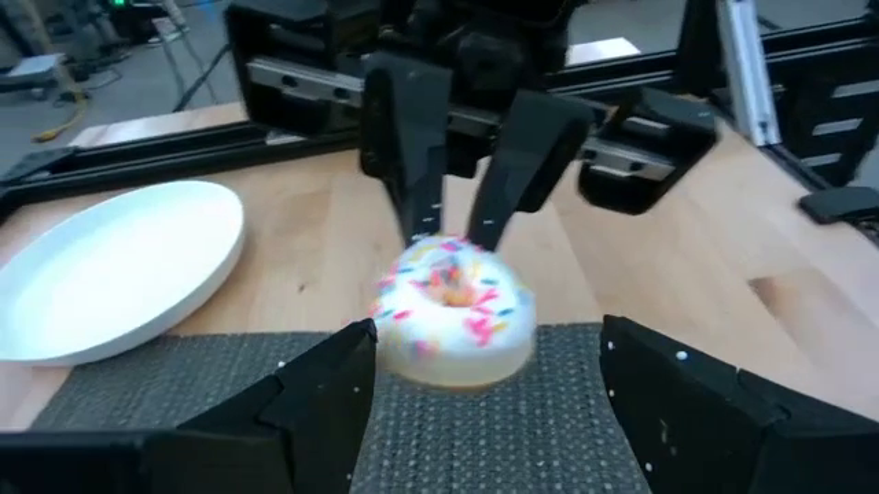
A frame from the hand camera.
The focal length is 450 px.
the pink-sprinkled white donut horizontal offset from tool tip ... left by 6 millimetres
